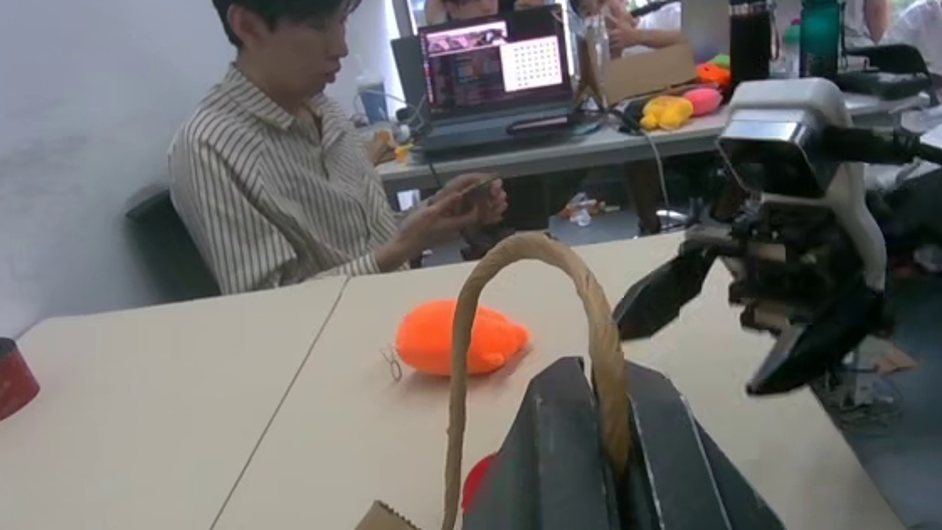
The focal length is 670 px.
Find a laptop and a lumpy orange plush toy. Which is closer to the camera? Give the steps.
Laptop: at (495, 71), depth ≈ 132.0 cm
Lumpy orange plush toy: at (424, 333), depth ≈ 54.9 cm
Comparison: 54.9 < 132.0
Closer to the camera: lumpy orange plush toy
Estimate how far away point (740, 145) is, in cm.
27.3
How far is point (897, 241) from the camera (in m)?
0.333
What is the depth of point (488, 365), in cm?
54.5
